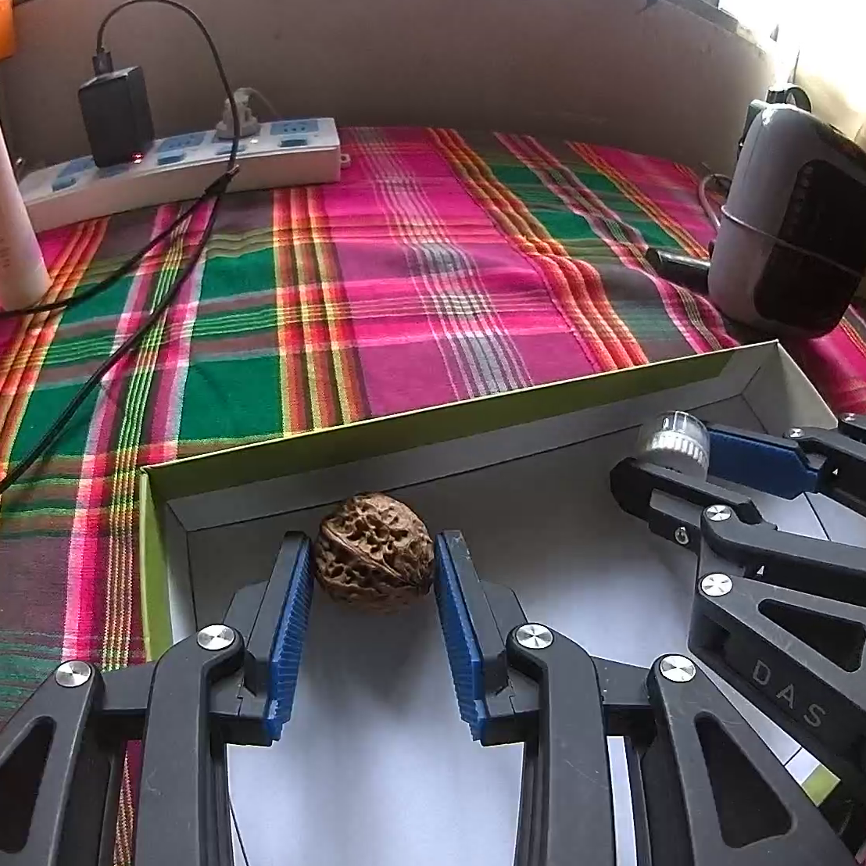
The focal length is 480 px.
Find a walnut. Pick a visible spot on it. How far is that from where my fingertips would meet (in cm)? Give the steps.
Where the fingertips would meet: pixel (370, 547), depth ≈ 13.1 cm
Walnut: pixel (374, 547), depth ≈ 10.6 cm
Ahead = object depth − fingertip depth = 10.6 − 13.1 = -2.5 cm
Right of the fingertips ≈ 0.1 cm
Down from the fingertips ≈ -0.6 cm
Distance = √(ahead² + right² + down²) = √((-2.5)² + 0.1² + (-0.6)²) = 2.6 cm
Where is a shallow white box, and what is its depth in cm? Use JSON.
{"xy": [451, 430], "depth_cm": 13.3}
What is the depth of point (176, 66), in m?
0.34
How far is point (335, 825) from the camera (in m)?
0.09
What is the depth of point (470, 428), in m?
0.14
